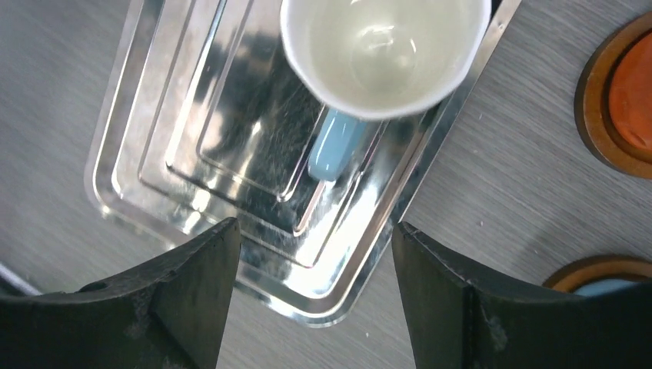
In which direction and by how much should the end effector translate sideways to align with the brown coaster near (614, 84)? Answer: Right: 184 mm
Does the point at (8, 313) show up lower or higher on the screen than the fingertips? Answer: Lower
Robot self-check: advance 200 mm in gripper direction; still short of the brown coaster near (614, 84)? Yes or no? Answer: No
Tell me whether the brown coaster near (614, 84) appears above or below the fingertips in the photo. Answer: Above
